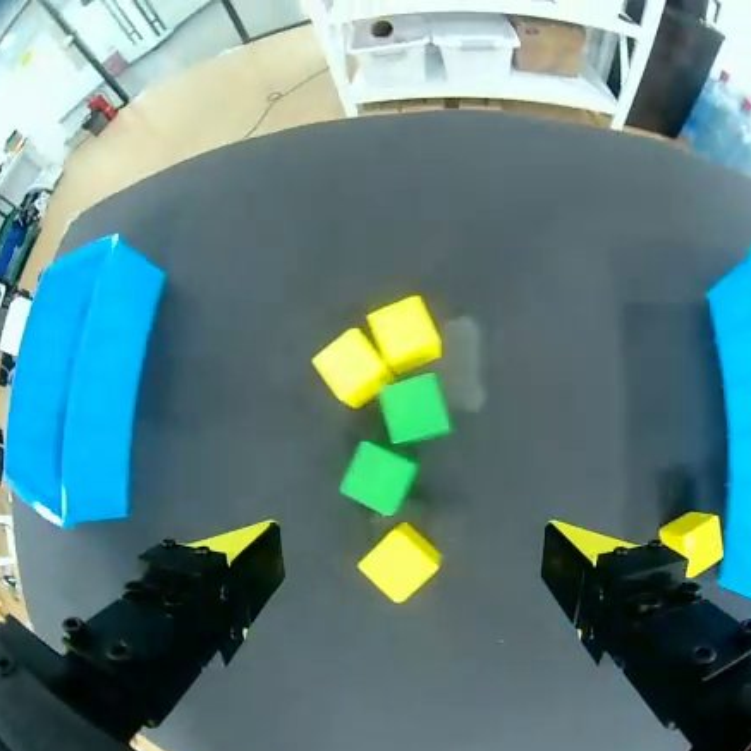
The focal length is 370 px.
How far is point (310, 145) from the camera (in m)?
0.26
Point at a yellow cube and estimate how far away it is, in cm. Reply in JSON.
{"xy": [404, 559], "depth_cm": 16.3}
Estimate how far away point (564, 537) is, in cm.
9.2
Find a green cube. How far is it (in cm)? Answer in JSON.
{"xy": [416, 413], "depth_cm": 17.9}
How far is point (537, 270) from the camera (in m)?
0.22
